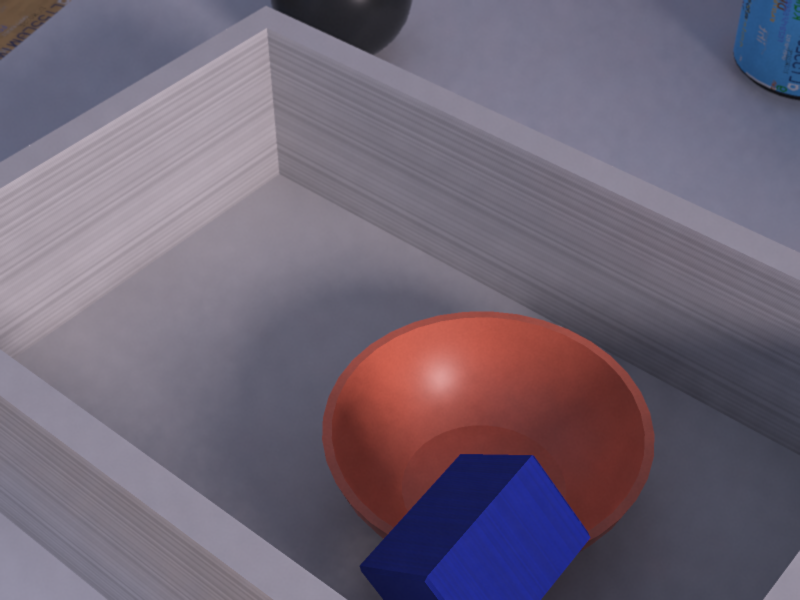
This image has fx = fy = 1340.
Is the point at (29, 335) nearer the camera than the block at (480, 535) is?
no
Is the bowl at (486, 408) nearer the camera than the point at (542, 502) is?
no
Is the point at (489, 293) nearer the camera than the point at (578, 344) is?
no
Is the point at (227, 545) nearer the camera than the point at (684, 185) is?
yes
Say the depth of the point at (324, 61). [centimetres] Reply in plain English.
I'd say 50.9cm.
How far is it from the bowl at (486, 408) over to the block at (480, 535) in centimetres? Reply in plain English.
The distance is about 12.2cm.
